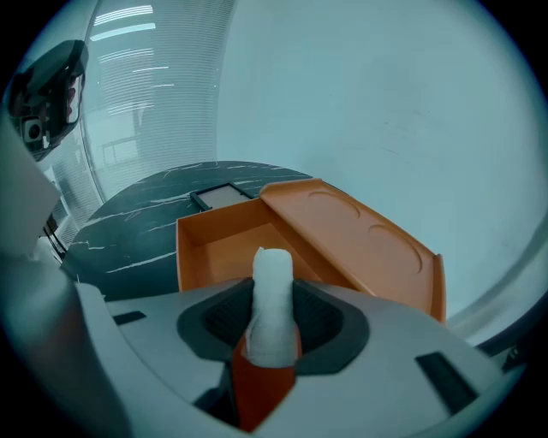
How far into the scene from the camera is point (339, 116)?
0.401 metres

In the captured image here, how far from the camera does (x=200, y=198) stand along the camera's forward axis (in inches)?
10.89

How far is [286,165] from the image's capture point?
0.714 metres

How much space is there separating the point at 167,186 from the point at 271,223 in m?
0.331

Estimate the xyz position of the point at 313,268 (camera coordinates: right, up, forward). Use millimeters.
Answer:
(54, -74, 172)

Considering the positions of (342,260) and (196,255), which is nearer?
(342,260)

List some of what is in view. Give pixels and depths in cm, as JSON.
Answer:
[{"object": "white wrapped roll", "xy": [272, 294], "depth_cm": 9.1}]

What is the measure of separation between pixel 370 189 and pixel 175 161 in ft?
4.211

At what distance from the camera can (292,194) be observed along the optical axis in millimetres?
203

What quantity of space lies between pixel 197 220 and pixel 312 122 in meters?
0.622

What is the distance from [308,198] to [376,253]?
0.399 feet

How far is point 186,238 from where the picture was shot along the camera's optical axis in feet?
0.504

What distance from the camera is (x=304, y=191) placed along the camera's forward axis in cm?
21.8

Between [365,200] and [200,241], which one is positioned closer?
[200,241]

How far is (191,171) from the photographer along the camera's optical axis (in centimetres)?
40.4

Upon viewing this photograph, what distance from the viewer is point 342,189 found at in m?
0.485

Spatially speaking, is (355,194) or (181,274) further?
(355,194)

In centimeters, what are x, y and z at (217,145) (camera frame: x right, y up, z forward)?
(-49.5, 59.6, 95.9)
